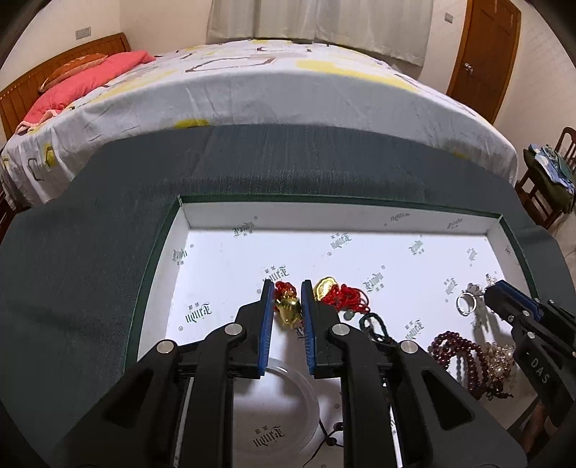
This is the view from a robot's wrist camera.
Question: Range to the point at (x=325, y=413), in cm? Round it. Say it as you would aloud.
Answer: Ten centimetres.

Question: Guess how far the point at (x=288, y=92) is from the lens. Give it in cm. Round it. Say it as you would aloud.
Answer: Thirty-three centimetres.

Question: From the camera, how far is the point at (x=224, y=282), in cm? Round it. Say it as you would aloud.
Answer: Fifteen centimetres.

Question: Depth check: which is nearer the camera, the point at (x=241, y=402) or the point at (x=190, y=257)?
Answer: The point at (x=241, y=402).

Question: Determine whether the point at (x=439, y=80) is located at a distance greater than 90 centimetres from the camera. Answer yes or no.
Answer: Yes.

